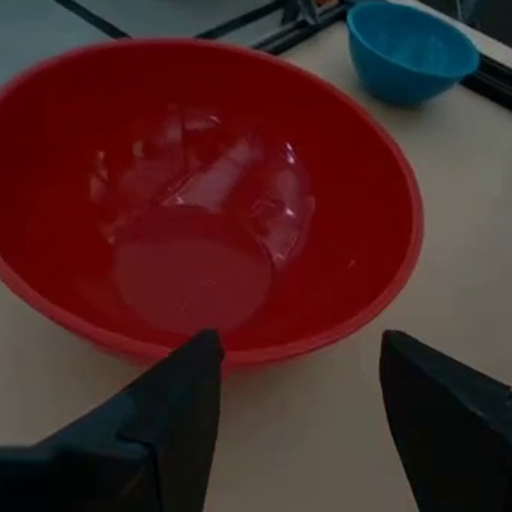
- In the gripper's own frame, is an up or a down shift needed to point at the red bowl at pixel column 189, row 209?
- Down.
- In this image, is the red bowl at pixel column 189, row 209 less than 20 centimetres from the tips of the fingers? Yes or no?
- No.
